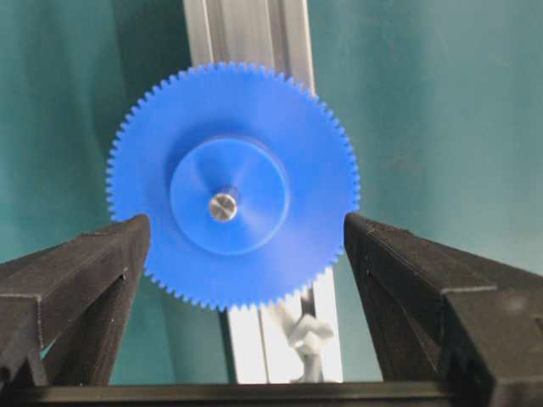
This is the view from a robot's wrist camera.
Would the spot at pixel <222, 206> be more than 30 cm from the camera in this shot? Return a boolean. false
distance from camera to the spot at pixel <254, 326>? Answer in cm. 30.4 cm or so.
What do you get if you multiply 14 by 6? Multiplying 14 by 6 gives 84.
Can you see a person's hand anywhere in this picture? No, there isn't one.
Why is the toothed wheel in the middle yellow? It isn't yellow; it's blue.
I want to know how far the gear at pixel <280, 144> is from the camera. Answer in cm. It's 25.0 cm away.
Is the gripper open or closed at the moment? The gripper is open, with a wide gap between its two fingers.
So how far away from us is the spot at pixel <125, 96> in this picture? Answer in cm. I'd say 30.6 cm.
